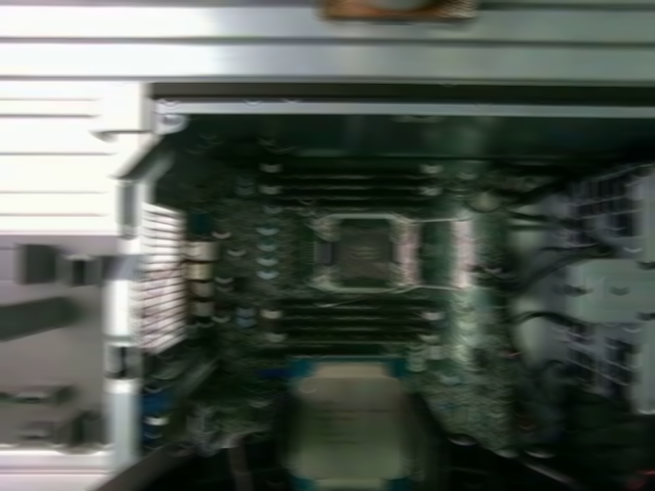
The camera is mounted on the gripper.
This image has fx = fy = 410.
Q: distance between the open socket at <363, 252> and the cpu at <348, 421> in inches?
about 9.7 in
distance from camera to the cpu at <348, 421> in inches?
about 5.9 in
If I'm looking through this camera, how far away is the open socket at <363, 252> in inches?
about 15.2 in
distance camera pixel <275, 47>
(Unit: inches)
about 16.3 in
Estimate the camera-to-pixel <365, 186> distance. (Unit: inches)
about 15.3 in
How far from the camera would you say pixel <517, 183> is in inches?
about 16.0 in
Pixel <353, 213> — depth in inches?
about 15.2 in
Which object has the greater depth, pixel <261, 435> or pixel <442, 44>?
pixel <442, 44>
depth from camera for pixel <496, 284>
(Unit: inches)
about 15.3 in
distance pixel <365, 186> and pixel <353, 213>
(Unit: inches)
about 1.1 in
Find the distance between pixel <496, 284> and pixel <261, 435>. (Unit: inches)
about 13.1 in
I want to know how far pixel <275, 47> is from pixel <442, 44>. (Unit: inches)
about 6.7 in
